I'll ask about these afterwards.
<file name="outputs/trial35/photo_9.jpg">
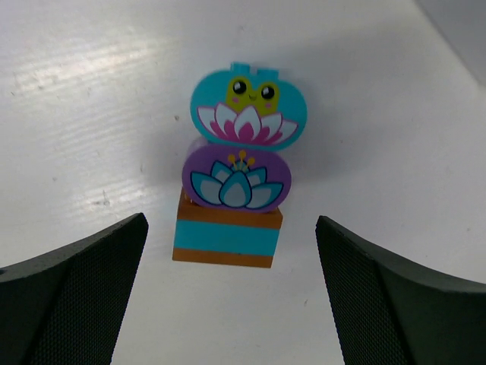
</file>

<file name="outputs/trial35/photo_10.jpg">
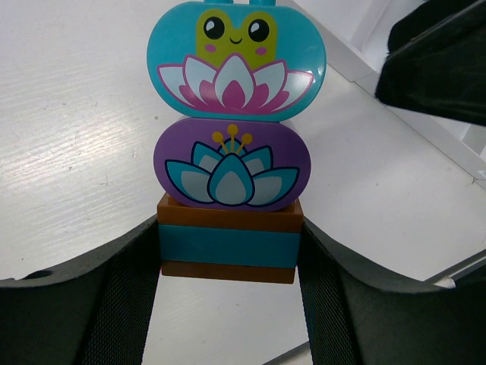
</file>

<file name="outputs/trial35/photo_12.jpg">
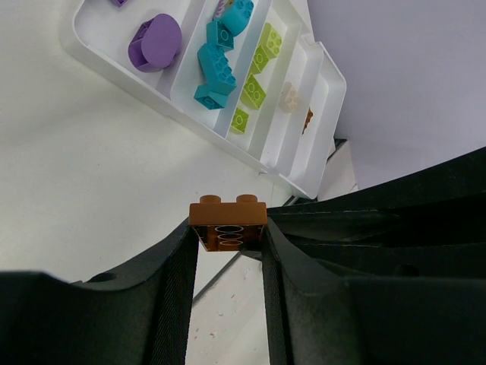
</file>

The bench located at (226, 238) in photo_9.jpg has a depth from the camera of 0.180 meters.
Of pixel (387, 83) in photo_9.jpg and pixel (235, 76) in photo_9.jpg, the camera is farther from pixel (387, 83) in photo_9.jpg.
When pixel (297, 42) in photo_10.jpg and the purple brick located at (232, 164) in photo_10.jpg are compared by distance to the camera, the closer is pixel (297, 42) in photo_10.jpg.
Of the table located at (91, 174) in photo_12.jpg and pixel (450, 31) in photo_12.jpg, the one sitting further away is pixel (450, 31) in photo_12.jpg.
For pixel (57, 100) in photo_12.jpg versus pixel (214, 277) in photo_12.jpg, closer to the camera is pixel (57, 100) in photo_12.jpg.
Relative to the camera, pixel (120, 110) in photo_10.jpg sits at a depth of 0.268 meters.
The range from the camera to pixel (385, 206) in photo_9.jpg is 0.222 meters.
